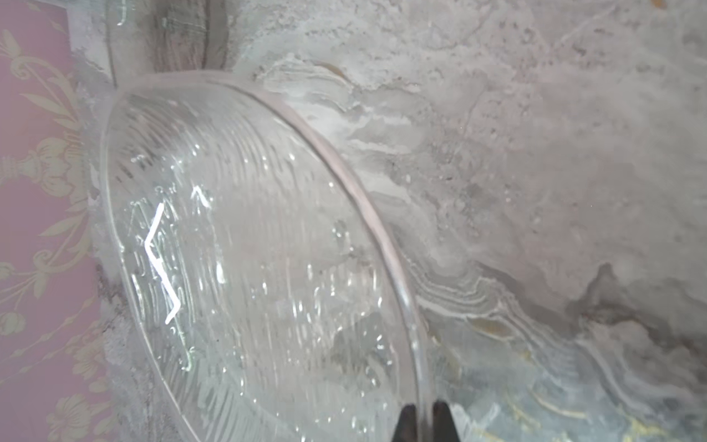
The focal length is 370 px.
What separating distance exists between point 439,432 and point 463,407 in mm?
61

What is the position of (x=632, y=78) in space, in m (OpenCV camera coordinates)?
(0.070, -0.034, 0.082)

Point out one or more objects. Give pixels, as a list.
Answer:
- clear glass plate [255, 291]

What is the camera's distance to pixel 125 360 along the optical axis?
1.376 feet

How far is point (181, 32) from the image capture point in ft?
0.87

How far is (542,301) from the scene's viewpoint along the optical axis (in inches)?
4.13

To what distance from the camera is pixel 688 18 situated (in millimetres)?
73

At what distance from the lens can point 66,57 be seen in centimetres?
52.5

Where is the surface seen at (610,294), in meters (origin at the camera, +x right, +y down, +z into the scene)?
(0.070, 0.019, 0.091)

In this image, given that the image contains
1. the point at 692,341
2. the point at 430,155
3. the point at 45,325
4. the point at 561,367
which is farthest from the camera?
the point at 45,325

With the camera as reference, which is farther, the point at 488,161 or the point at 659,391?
the point at 488,161

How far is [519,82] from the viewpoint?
0.341ft

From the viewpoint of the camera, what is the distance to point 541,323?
4.16 inches

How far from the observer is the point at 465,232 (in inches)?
4.82

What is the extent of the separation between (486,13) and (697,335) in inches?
4.01

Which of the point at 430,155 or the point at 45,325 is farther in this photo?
the point at 45,325

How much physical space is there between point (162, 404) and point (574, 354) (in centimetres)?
35.3

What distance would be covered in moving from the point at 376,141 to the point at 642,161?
3.63 inches
